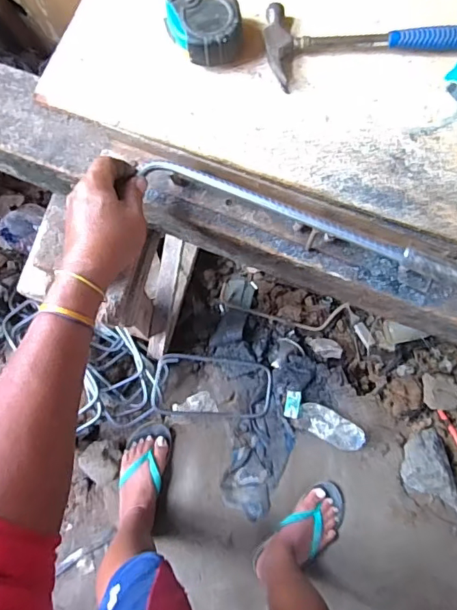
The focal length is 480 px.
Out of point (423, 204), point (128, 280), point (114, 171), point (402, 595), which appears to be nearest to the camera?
point (114, 171)

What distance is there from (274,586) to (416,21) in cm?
101.9

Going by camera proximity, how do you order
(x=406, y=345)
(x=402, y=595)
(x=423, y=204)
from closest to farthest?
(x=423, y=204) → (x=402, y=595) → (x=406, y=345)

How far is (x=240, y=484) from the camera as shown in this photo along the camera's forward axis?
1239 millimetres

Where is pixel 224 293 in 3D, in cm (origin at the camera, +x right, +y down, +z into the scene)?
(-1.1, -3.5, 140.6)

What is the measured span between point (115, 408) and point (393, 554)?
753 millimetres

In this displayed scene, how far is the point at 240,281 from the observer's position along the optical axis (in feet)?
4.655

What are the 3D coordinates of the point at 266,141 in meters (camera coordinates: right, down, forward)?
(0.043, -0.181, 0.521)

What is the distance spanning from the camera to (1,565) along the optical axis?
0.983 ft

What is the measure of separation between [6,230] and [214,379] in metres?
0.657

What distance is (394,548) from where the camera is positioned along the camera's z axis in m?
1.178

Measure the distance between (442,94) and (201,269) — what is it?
3.030 feet

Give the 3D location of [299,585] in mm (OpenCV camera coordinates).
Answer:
(139, 540, 980)

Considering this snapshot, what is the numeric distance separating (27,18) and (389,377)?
143.1 cm

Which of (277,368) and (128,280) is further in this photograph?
(277,368)

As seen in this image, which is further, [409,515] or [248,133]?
[409,515]

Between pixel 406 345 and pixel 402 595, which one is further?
pixel 406 345

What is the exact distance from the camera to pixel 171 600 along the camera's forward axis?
725 millimetres

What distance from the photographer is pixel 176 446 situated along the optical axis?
124.8 centimetres

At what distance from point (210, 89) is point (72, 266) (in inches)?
10.84

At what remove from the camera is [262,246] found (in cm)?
51.5

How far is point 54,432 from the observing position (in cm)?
35.1

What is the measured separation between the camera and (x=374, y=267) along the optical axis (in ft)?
1.626
